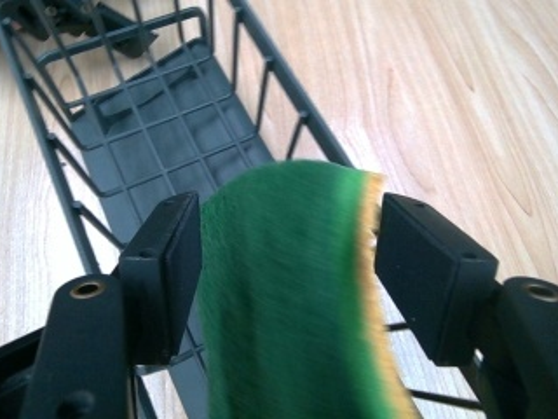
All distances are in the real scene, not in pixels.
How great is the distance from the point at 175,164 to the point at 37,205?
8.5 centimetres

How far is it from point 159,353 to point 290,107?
20.8 centimetres

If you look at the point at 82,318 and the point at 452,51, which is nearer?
the point at 82,318

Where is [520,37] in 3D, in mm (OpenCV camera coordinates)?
(191, -136, 309)

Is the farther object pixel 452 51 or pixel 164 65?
pixel 452 51

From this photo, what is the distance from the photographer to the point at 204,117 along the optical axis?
0.725 ft

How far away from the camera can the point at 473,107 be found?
10.94 inches

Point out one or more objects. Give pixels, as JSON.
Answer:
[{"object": "green sponge", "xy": [286, 288]}]

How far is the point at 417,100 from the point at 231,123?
0.454ft

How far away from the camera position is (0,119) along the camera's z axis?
227 millimetres

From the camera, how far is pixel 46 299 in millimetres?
194

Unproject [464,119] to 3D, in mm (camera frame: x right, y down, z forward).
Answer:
(130, -63, 273)

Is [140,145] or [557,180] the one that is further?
[557,180]

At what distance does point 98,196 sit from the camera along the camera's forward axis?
200mm

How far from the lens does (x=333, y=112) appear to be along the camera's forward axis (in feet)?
0.854

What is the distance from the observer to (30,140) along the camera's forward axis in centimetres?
22.5

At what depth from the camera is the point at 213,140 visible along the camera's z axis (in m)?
0.218

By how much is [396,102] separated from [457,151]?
0.053 m
